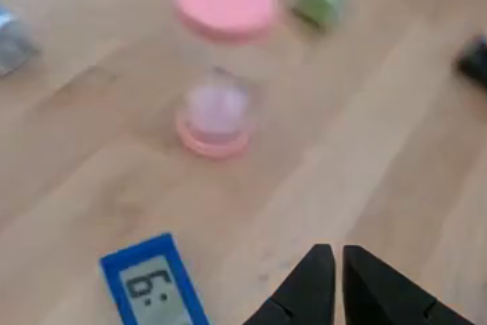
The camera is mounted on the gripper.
### Take the blue timer at (x=158, y=294) as the reference point: in the frame, is the pink hourglass at (x=218, y=57) up or down from it?
up

### Which way must the pink hourglass at (x=218, y=57) move, left or right in the image, to line up with the gripper?
right

### What direction should the gripper shift laterally to get closer to the blue timer at (x=158, y=294)?
left

### does moving the pink hourglass at (x=218, y=57) to the blue timer at (x=158, y=294) mean bringing it closer to the camera or farther from the camera?
closer

